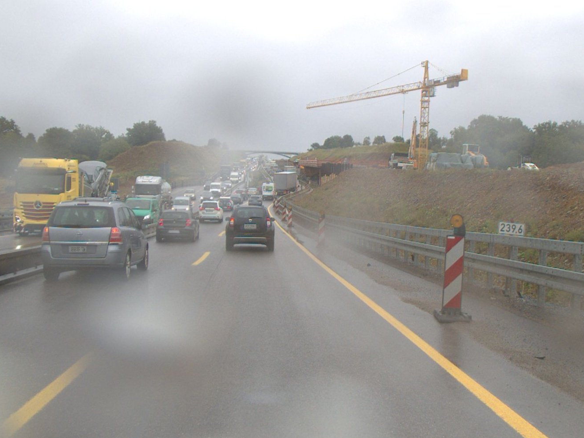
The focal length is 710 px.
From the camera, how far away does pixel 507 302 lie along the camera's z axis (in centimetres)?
1038

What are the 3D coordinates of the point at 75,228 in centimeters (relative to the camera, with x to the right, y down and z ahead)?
(-422, 18, 1382)

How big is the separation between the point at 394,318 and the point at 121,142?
6590mm

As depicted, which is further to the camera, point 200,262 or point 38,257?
point 200,262

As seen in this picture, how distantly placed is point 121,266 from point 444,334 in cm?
669

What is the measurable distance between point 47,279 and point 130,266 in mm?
1742

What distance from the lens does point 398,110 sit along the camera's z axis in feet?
34.9

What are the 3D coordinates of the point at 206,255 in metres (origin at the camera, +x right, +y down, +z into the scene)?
(-2.81, 1.15, 23.30)

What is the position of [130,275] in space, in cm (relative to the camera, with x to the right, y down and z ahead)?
(-319, 106, 1403)

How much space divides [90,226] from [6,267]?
7.36ft

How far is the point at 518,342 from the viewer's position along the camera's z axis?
10250 mm

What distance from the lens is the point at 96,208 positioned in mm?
13872

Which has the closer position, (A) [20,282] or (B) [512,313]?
(B) [512,313]

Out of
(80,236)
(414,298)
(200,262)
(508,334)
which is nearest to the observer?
(508,334)

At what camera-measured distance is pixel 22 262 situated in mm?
13593

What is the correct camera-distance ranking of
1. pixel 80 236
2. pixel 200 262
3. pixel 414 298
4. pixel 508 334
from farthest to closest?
1. pixel 200 262
2. pixel 80 236
3. pixel 414 298
4. pixel 508 334

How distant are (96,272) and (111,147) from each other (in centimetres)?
235

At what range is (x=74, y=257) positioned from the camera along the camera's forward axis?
13.8 metres

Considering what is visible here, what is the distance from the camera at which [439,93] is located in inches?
413

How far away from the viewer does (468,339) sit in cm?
1045

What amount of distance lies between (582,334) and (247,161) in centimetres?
1687

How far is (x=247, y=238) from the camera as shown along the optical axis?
25429mm

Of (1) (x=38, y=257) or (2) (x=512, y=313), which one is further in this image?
(1) (x=38, y=257)
